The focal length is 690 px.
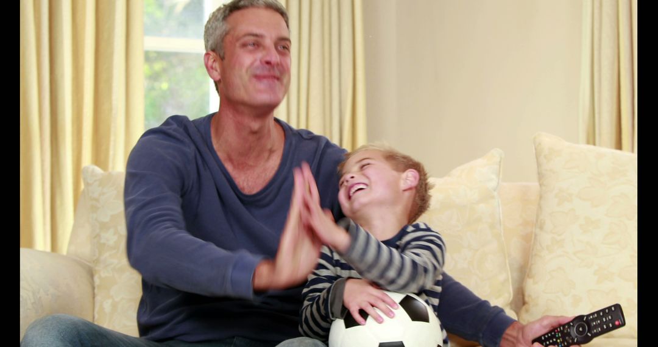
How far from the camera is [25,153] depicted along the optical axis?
3.56m

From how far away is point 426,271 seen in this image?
4.45ft

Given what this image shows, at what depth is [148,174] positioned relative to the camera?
4.65 ft

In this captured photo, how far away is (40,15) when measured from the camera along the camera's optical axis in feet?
11.8

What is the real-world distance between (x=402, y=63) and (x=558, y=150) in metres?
2.38

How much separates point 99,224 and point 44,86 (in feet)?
6.75

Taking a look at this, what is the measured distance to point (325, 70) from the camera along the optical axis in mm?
4254

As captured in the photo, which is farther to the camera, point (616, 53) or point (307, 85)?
point (307, 85)

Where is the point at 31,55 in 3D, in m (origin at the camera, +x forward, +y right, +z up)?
(3.57, -1.53, 0.61)

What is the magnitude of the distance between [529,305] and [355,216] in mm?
638

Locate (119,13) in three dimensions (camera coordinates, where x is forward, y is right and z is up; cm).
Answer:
(375, -114, 87)

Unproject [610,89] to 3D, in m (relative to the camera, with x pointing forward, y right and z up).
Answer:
(2.91, 1.18, 0.35)

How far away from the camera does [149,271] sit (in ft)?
3.92

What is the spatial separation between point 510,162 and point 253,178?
7.16ft

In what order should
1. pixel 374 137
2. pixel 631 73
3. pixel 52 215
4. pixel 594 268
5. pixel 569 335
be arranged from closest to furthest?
pixel 569 335, pixel 594 268, pixel 631 73, pixel 52 215, pixel 374 137

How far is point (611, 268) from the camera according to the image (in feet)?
6.03

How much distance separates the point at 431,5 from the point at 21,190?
8.11 ft

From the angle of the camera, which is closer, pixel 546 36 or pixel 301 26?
pixel 546 36

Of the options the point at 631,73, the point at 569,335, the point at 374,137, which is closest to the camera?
the point at 569,335

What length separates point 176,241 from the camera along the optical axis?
1.18 metres

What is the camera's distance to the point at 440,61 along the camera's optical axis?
13.0 ft

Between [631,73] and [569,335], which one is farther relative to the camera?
[631,73]

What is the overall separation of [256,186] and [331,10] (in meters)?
2.81
